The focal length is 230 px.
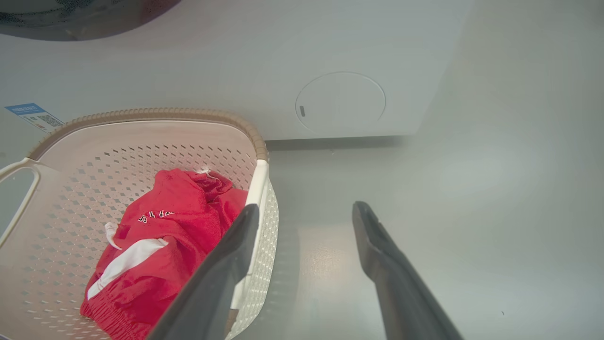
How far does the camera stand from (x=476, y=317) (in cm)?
23.2

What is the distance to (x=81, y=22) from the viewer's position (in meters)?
0.20

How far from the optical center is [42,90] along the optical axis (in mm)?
302

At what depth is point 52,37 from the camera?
0.21 m

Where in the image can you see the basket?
(118, 156)

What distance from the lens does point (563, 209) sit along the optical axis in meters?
0.25
